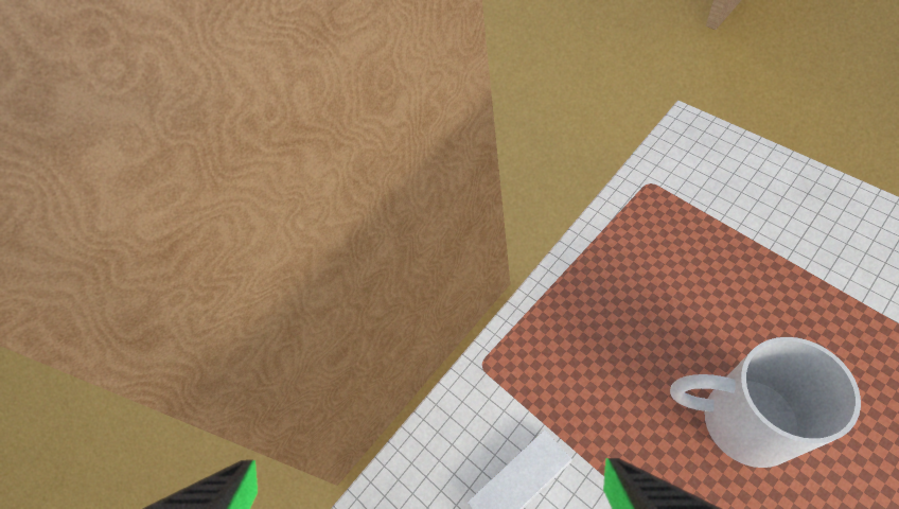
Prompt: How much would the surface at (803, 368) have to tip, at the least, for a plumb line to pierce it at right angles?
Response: roughly 90°

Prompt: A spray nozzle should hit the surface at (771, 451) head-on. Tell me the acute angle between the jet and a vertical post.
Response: roughly 90°

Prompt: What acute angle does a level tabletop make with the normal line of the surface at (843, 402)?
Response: roughly 0°

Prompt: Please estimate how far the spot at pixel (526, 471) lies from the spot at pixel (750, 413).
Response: roughly 6.8 in

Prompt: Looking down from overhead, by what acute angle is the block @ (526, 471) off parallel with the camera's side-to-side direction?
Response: roughly 40°

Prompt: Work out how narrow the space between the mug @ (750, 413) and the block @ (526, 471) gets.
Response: roughly 3.7 in

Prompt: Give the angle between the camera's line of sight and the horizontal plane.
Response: roughly 60°

